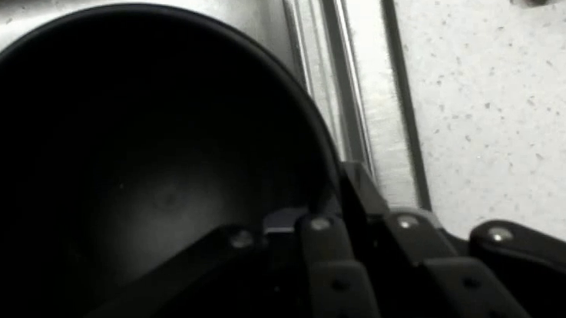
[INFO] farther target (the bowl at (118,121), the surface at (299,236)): The bowl at (118,121)
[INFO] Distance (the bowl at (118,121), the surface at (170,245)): 5.3 cm
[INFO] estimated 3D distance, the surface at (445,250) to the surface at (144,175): 13.4 cm
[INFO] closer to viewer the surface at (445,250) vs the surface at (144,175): The surface at (445,250)
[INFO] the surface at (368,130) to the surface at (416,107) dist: 2.8 cm
